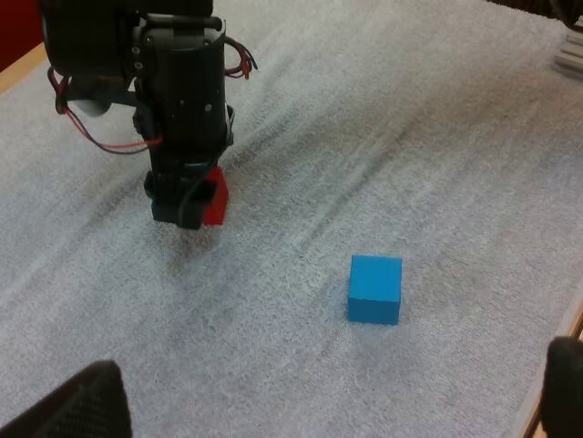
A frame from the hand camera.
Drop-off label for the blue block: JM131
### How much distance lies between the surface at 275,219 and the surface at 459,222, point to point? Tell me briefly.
It comes to 16.6 cm.

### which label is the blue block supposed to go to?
JM131

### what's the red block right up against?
The tip of the black robot arm

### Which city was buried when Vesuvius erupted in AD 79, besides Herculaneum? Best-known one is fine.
Pompeii

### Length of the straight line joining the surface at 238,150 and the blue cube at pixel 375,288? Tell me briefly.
Somewhere around 23.4 cm.

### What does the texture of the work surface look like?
It looks soft and fuzzy, with a mottled light grey finish and faint streaks.

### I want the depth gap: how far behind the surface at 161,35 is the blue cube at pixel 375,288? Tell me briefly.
About 8.0 cm further away.

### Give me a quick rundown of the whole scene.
A black robot arm with red and black wires reaches down at the upper left, with its tip at a red block. A blue block sits on its own on a light grey, fabric-like surface. Dark gripper parts poke in at the bottom corners, and there are wooden edges at the sides.

